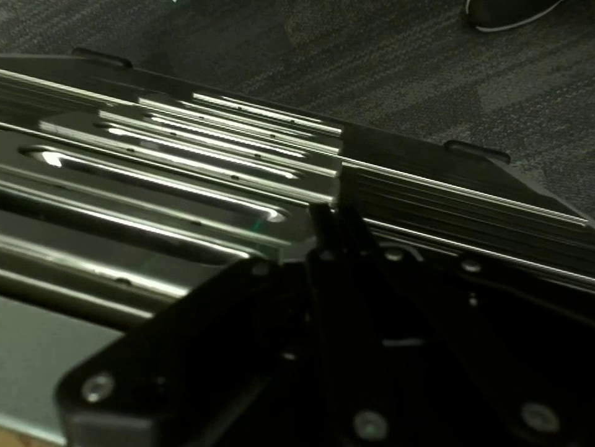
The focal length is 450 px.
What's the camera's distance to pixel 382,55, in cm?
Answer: 96.5 centimetres.
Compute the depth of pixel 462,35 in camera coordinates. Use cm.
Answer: 93.4 centimetres.
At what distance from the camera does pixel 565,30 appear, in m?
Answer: 0.909 metres.
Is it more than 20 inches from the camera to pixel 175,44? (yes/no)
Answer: Yes.
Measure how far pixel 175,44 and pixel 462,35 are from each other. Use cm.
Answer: 61.2 centimetres.
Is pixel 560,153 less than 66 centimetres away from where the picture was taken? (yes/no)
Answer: No.
